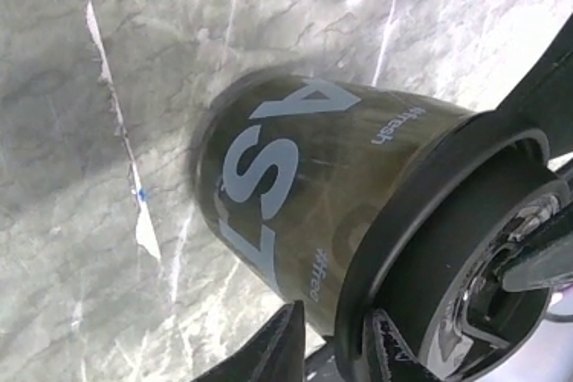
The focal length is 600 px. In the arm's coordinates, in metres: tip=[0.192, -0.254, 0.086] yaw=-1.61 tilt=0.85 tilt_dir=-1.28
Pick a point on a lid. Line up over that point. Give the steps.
Lid: pixel (402, 228)
Going straight down, the gripper lands at: (301, 298)
Gap right in the picture ≈ 0.014 m
Gap up in the picture ≈ 0.025 m
Picture right, in the arm's axes = (cos(yaw), sin(yaw)) = (cos(-1.61), sin(-1.61)) = (-0.039, -0.999)
Picture up, in the arm's axes = (-sin(yaw), cos(yaw)) = (0.999, -0.039)
Move = gap right × picture right + gap up × picture up = 0.014 × (-0.039, -0.999) + 0.025 × (0.999, -0.039) = (0.024, -0.015) m
New position = tip + move = (0.192, -0.254) + (0.024, -0.015) = (0.216, -0.269) m
Distance to move = √(0.024² + (-0.015)²) = 0.028 m
Lined up before moving (within 0.02 m)? 0.028 ≥ 0.02, so no
